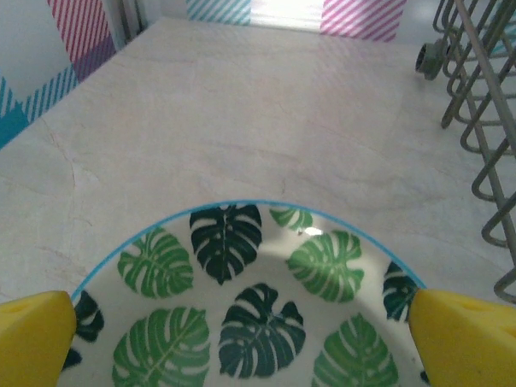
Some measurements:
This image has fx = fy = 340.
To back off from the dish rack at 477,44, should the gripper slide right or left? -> left
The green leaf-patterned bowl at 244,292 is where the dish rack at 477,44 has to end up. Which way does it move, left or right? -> left
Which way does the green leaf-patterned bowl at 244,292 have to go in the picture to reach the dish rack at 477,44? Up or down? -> up
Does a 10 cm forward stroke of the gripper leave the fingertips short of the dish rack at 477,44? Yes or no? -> yes
